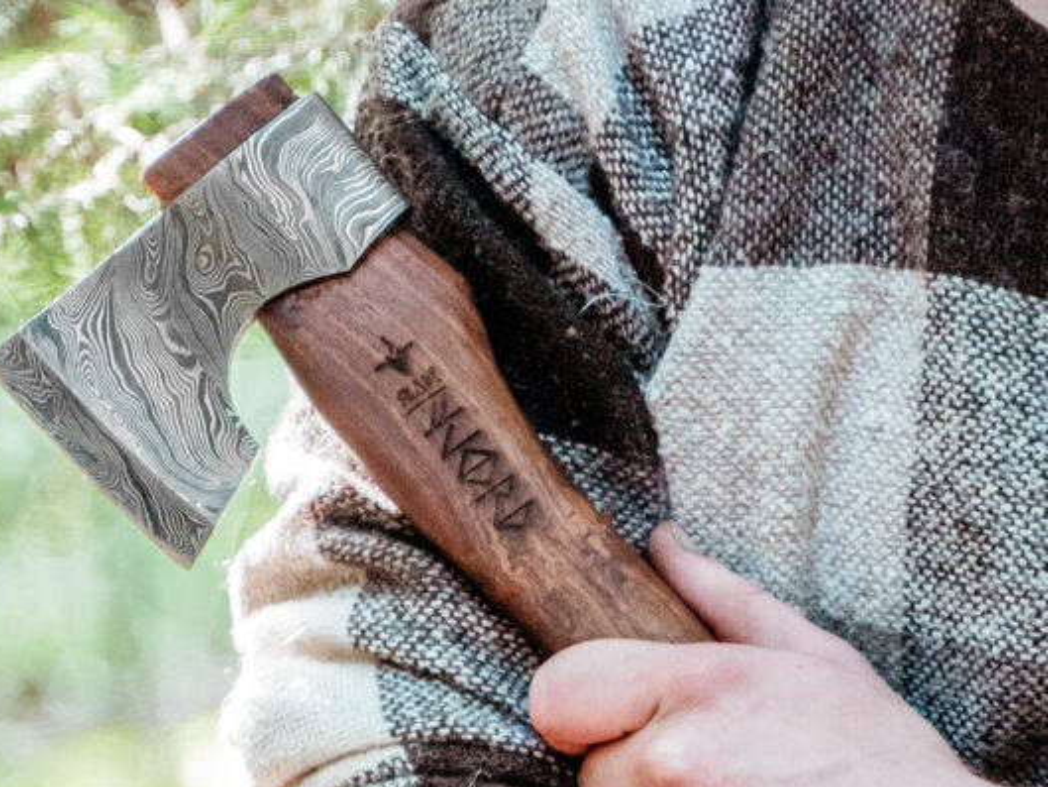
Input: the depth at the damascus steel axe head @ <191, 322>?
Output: about 0.560 m
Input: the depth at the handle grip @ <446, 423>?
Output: about 0.552 m
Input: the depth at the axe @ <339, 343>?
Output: about 0.556 m
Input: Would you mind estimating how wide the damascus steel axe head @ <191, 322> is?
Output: about 0.073 m
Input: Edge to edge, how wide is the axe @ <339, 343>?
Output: about 0.131 m
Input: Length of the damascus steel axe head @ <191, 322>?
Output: about 0.135 m
